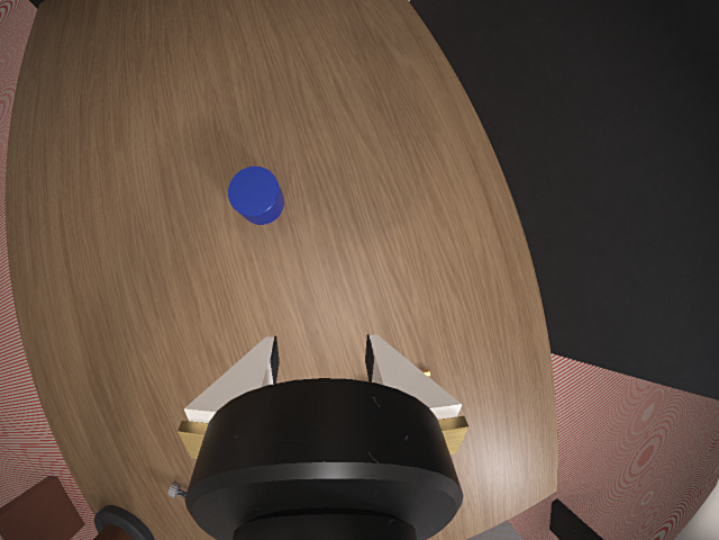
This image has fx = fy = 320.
How far is the bolt at <176, 491> away from the cylinder at <256, 195> (cm)? Answer in a sentence. Answer: The real-world distance between the bolt at <176, 491> and the cylinder at <256, 195> is approximately 31.8 cm.
Where along the depth axis is the point at <558, 510>, counting from the camera (cm)? Answer in a sentence. Answer: Relative to the camera, the point at <558, 510> sits at a depth of 120.3 cm.
Distance of the cylinder at <256, 195> from the lens (cm)? Answer in a sentence. Answer: Looking through the camera, the cylinder at <256, 195> is about 24.0 cm away.
For this image, determine the depth of the bolt at <176, 491>. Answer in cm. Answer in a sentence. Answer: From where the picture was taken, the bolt at <176, 491> is about 24.3 cm away.
does the point at <597, 268> sit further than 82 cm away from the lens Answer: no
depth from camera for the point at <161, 448>
Answer in cm. Answer in a sentence. Answer: The distance between the lens and the point at <161, 448> is 25.5 cm.
